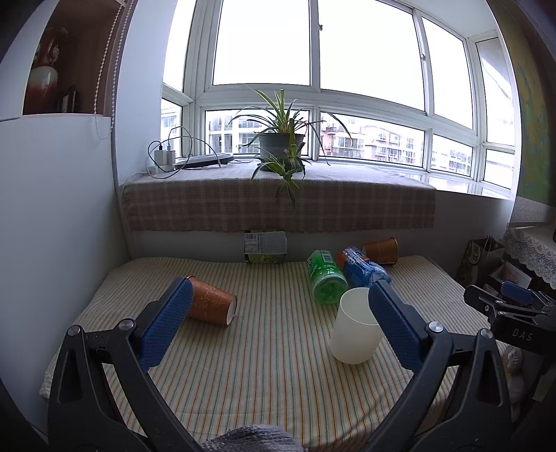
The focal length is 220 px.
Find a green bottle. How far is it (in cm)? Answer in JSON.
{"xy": [329, 284], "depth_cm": 35.8}
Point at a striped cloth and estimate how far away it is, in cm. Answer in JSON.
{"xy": [269, 368], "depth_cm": 24.3}
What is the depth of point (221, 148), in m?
1.26
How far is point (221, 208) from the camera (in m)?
0.52
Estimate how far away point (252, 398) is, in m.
0.20
